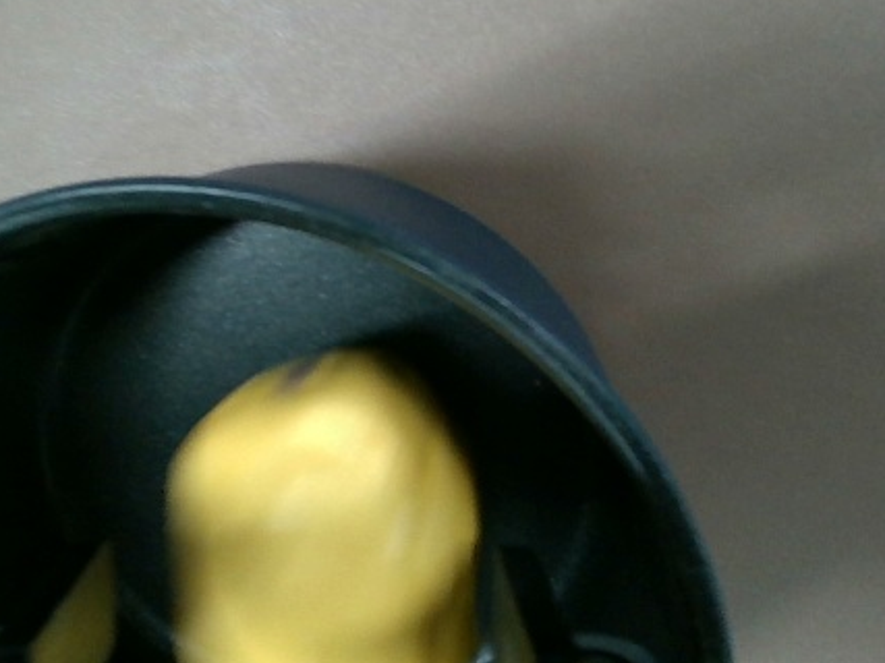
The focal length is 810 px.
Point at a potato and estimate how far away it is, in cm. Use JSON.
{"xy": [324, 591], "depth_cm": 15.0}
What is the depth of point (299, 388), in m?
0.154
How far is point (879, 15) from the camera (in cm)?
16.7
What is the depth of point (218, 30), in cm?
19.4
